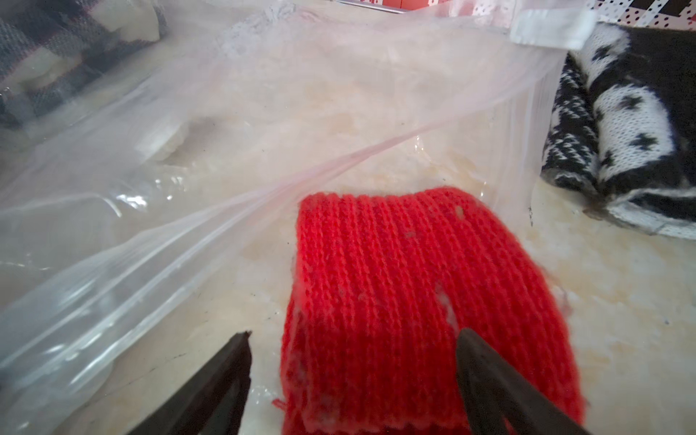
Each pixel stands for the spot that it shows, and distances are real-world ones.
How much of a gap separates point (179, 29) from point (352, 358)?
1.444 ft

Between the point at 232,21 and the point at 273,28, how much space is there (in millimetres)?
63

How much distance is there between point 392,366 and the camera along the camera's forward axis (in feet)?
0.317

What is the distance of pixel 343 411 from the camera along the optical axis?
0.092 m

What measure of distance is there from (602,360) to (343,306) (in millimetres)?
174

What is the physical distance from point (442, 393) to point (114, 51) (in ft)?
1.337

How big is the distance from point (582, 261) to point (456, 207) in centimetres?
12.2

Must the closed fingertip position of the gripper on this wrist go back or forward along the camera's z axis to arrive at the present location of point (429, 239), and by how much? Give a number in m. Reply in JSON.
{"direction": "forward", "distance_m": 0.035}

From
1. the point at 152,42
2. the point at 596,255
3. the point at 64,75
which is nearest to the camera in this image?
the point at 596,255

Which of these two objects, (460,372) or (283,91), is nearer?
(460,372)

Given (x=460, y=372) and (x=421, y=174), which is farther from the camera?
(x=421, y=174)

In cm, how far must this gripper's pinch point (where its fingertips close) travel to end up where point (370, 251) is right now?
4.5

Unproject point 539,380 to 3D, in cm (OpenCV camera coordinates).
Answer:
(7.6, 6.1, 9.7)

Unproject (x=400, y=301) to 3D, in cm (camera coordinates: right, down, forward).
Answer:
(2.3, 3.6, 10.9)

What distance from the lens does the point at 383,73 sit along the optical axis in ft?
0.932

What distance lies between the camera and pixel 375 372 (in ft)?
0.314

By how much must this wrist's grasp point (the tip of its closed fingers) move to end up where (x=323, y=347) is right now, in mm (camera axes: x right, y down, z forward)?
(-11, -1, 3)

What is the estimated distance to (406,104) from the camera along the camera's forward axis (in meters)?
0.257

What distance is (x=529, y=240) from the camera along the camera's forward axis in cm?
18.9

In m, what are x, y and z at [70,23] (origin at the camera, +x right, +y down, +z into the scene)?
(-0.268, -0.171, 0.234)

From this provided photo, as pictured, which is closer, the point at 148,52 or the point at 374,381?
the point at 374,381

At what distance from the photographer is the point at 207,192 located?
20.3cm

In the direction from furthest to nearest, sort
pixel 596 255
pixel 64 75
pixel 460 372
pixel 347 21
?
1. pixel 347 21
2. pixel 64 75
3. pixel 596 255
4. pixel 460 372

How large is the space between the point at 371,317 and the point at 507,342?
0.189 feet

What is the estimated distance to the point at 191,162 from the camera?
0.714 feet

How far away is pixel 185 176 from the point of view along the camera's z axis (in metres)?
0.210

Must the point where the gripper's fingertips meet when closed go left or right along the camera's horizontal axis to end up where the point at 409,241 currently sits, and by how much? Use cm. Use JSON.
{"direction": "right", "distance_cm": 3.1}
